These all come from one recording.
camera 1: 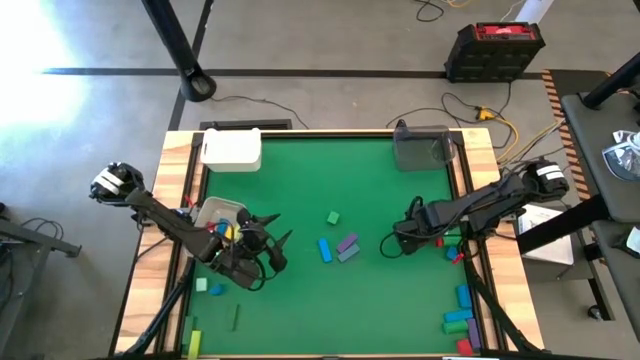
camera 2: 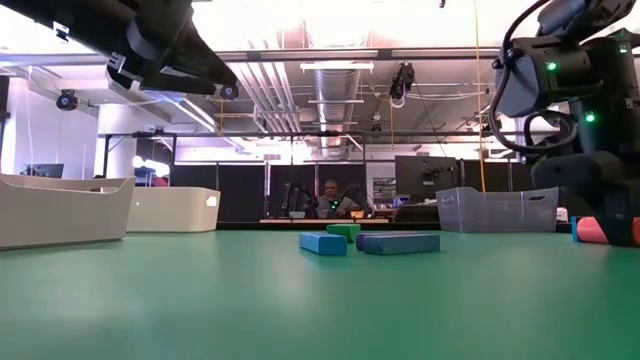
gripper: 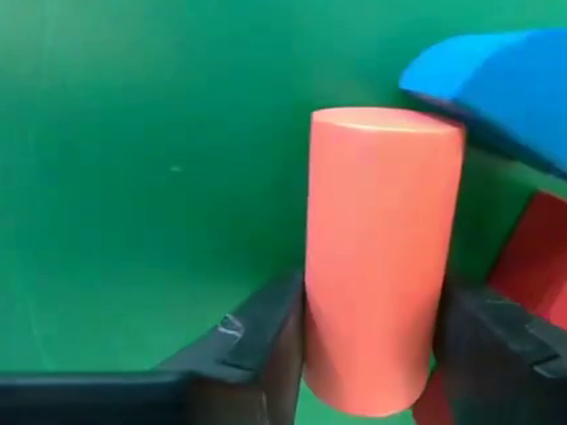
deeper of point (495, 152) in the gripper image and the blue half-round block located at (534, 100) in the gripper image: Point (495, 152) in the gripper image.
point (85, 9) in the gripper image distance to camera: 8 cm.
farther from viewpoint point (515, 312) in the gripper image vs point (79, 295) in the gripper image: Point (79, 295) in the gripper image.
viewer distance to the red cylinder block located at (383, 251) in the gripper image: 8 cm.
